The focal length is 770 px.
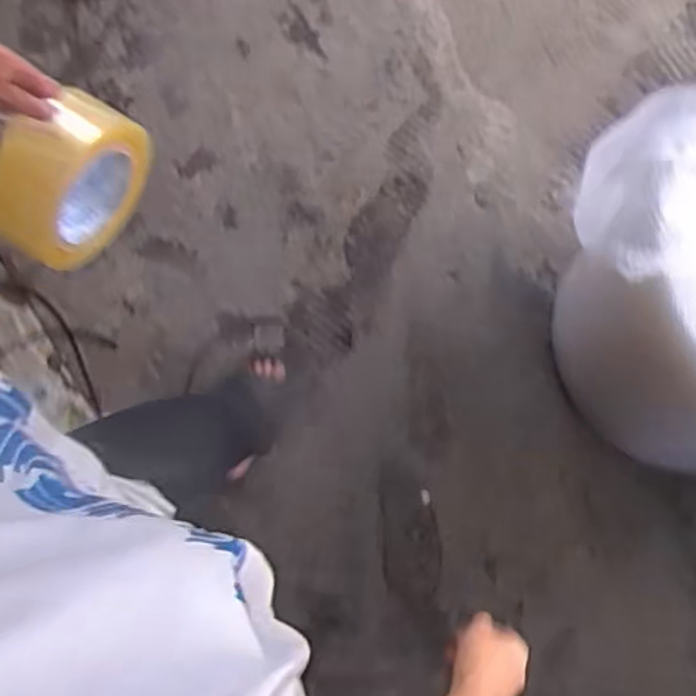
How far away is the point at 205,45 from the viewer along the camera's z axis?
1.620m

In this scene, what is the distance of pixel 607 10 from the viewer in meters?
1.652

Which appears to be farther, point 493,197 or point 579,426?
point 493,197

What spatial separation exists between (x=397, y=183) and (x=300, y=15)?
445mm

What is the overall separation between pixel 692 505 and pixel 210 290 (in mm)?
997

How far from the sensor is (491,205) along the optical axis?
5.080ft

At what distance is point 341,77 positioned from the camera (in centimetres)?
162.0

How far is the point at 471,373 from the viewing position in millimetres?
1461

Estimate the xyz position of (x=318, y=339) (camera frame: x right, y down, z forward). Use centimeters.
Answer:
(-5.6, -1.7, 147.4)

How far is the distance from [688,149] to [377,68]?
773mm

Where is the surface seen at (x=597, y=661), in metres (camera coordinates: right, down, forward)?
(0.462, 0.580, 1.428)

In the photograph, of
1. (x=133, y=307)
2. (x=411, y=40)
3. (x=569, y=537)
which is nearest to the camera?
(x=569, y=537)

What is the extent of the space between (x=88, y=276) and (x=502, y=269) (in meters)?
0.802

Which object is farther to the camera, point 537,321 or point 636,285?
point 537,321

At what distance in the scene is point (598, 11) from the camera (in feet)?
5.429

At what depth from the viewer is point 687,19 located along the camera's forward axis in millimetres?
1634

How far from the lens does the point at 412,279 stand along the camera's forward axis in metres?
1.503

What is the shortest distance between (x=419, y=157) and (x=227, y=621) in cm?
136.7

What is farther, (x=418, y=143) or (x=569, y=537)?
(x=418, y=143)

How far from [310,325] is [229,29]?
2.242 ft

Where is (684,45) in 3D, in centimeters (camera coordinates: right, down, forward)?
(72.6, -65.2, 162.7)

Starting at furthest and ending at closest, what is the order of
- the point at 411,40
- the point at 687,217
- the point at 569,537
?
1. the point at 411,40
2. the point at 569,537
3. the point at 687,217

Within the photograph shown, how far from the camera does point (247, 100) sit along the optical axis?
5.309 ft
